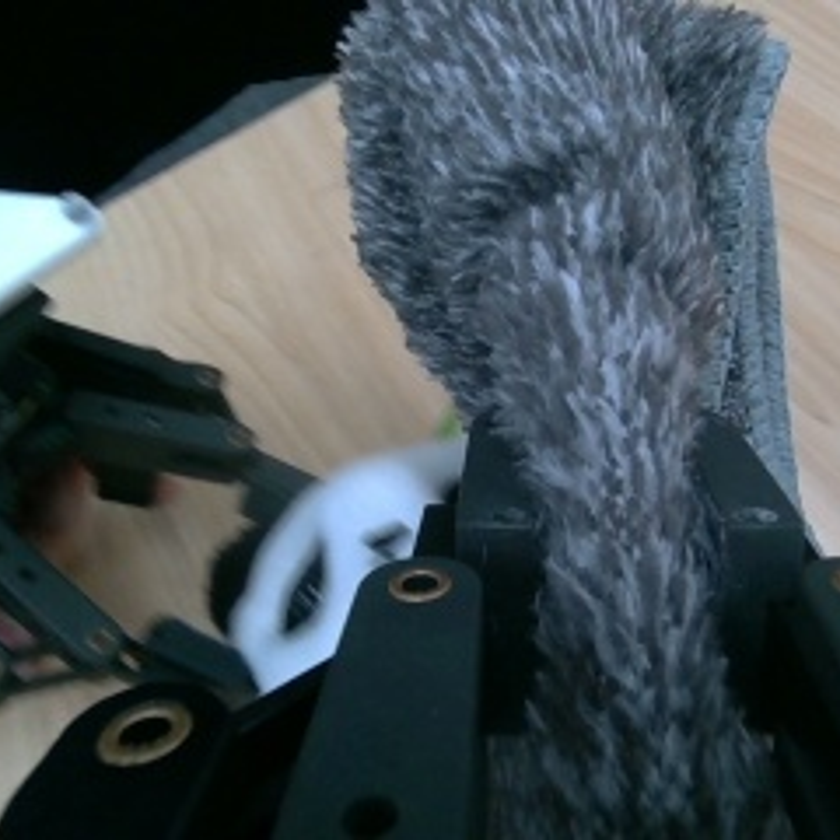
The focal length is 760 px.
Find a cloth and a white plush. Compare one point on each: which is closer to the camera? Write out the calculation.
Cloth: pixel (582, 225), depth ≈ 8.8 cm
White plush: pixel (355, 516), depth ≈ 17.5 cm
Compare the depths: 8.8 < 17.5
Closer to the camera: cloth
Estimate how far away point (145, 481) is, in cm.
23.5
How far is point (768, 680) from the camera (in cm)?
7.7
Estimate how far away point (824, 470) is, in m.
0.263
